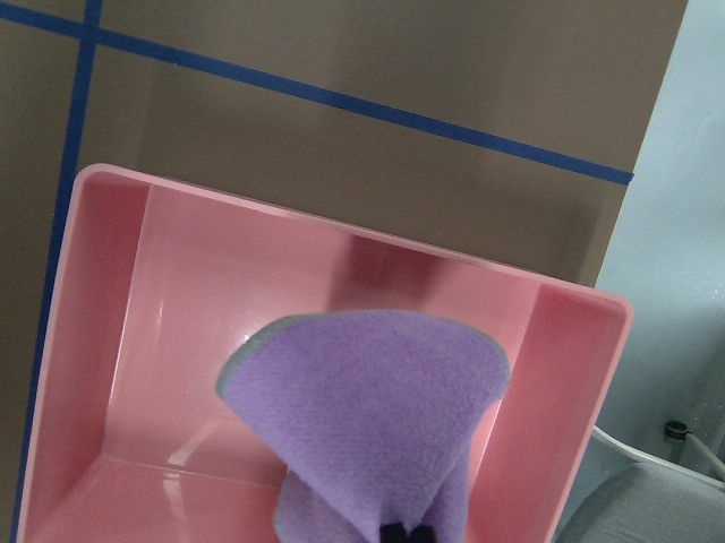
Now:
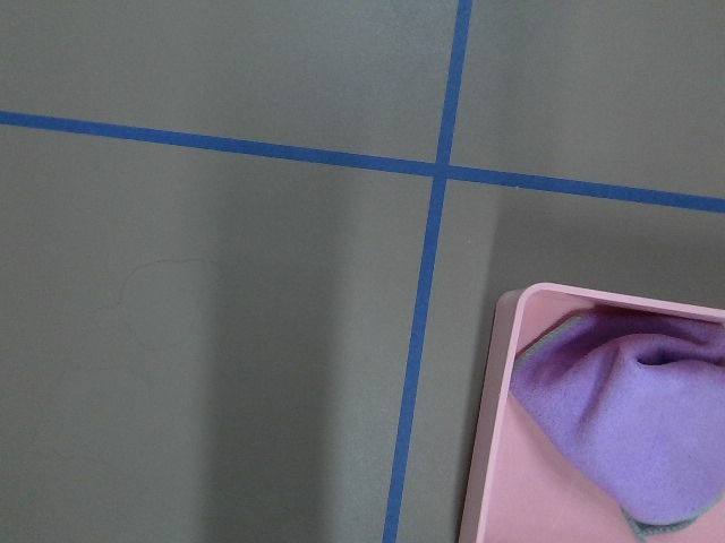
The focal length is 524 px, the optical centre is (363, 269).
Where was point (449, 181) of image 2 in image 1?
[98, 46]
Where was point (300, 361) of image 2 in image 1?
out of view
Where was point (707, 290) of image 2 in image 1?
[359, 196]
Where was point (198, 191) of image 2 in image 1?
out of view
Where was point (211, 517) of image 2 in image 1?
out of view
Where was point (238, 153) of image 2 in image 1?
out of view
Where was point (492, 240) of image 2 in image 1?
[145, 119]
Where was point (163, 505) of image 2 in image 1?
out of view
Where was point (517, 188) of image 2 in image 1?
[174, 65]
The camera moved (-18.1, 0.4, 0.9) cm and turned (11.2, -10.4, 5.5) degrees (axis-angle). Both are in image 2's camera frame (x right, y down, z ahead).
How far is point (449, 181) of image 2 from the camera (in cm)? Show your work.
In image 1: (98, 46)
Lens distortion: small
With the camera's turn undone = (98, 46) rotated by (-11.2, 10.4, -5.5) degrees = (206, 189)
Disparity in x = 206 - 449 = -243 px
Pixels from centre = 206 - 363 = -157 px
Depth = (focal length · move right - pixels from centre · move ahead) / disparity = (524 · (-18.1) - (-157) · 0.9) / (-243) = (-9484.4 - (-141.3)) / (-243) = -9343.1 / (-243) = 38.4 cm
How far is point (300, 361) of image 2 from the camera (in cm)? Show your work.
In image 1: out of view, so can't triangulate
Depth ≈ 39.4 cm
